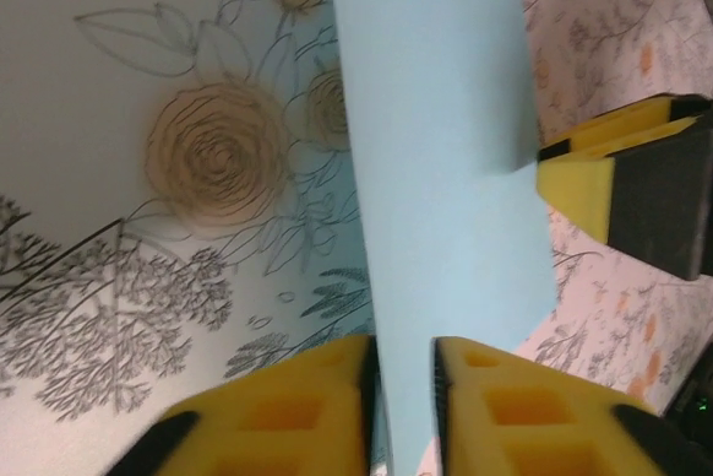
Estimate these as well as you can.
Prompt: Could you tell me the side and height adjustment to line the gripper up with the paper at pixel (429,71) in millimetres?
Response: right 10 mm, up 31 mm

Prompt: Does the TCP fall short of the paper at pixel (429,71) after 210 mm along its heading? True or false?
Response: false

